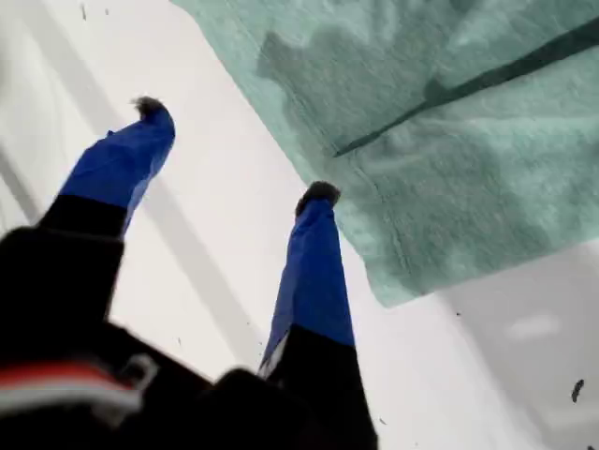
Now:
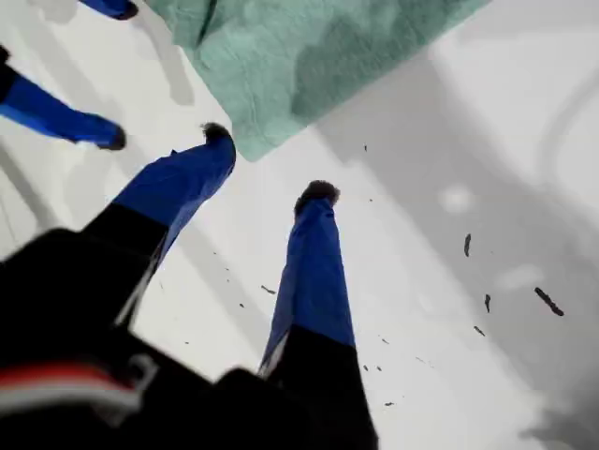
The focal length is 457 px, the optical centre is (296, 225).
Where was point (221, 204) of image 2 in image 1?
[263, 278]
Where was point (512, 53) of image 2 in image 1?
out of view
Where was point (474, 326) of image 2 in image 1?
out of view
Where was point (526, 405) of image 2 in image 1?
out of view
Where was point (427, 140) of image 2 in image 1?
[533, 276]
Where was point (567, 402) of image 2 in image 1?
out of view
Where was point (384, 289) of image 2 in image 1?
[445, 407]
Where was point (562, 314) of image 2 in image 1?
out of view
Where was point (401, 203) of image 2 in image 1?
[485, 331]
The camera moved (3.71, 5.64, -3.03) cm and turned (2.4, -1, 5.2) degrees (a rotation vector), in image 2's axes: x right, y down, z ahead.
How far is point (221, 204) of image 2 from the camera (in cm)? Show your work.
In image 1: (263, 278)
Lens distortion: small
With the camera's turn undone = (263, 278) rotated by (-2.4, 1, -5.2) degrees = (277, 300)
Disparity in y = 300 − 204 = 96 px
Pixels from centre = 300 − 225 = 75 px
Depth = (focal length × move down − pixels from centre × move ahead) / disparity = (457 × 5.64 − 75 × (-3.03)) / 96 = (2577.48 − (-227.25)) / 96 = 2804.73 / 96 = 29.2 cm
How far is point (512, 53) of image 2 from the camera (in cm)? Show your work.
In image 1: out of view, so can't triangulate
Estimated depth ≈ 17.4 cm
